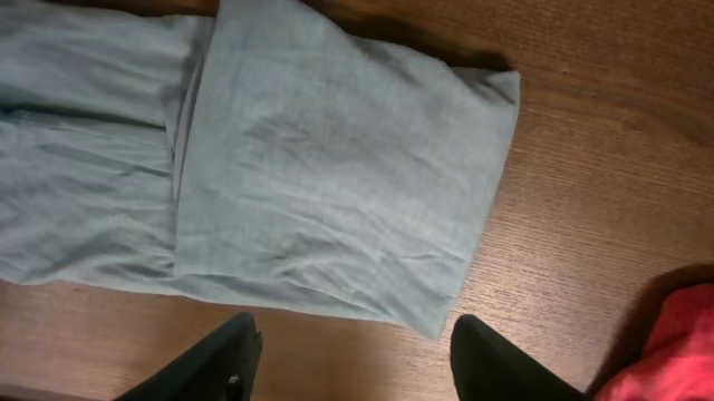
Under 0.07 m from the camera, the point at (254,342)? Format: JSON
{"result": false}

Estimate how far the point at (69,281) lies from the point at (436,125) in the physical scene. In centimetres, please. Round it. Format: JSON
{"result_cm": 28}

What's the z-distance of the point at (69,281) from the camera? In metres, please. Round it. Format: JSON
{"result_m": 0.26}

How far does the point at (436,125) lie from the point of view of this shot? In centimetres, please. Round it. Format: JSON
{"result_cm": 19}

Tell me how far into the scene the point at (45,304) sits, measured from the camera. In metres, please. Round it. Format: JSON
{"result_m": 0.27}

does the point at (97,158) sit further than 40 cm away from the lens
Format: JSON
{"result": false}

